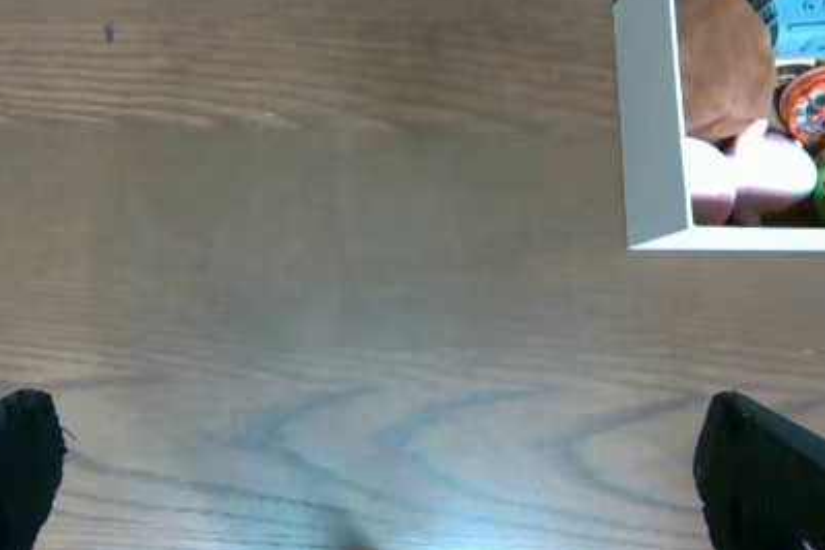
- the brown plush toy horizontal offset from tool tip: Right by 8.7 inches
- the brown plush toy distance along gripper axis: 13.2 inches
